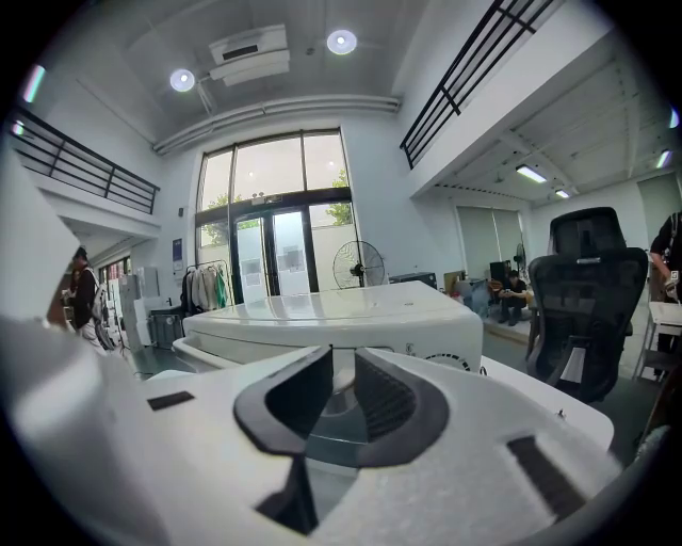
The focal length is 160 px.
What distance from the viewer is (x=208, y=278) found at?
2391 mm

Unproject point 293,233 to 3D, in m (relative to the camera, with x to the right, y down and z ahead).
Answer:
(-0.969, -0.667, 3.053)

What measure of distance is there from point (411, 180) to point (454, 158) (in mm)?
1150

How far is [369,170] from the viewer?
9.683 ft

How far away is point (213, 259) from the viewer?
2866 millimetres

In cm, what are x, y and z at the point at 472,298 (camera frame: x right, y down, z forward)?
(246.2, 59.6, 251.4)

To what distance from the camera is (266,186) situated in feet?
9.92

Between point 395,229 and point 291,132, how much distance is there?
3.38 m

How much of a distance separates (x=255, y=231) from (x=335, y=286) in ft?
6.45

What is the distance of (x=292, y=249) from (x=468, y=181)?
4021 millimetres

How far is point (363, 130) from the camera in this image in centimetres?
297.8

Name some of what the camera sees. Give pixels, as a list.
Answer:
- oven [352, 315]

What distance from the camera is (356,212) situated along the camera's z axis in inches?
114.95

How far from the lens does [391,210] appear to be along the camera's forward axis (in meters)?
2.96

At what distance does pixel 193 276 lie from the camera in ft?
7.42
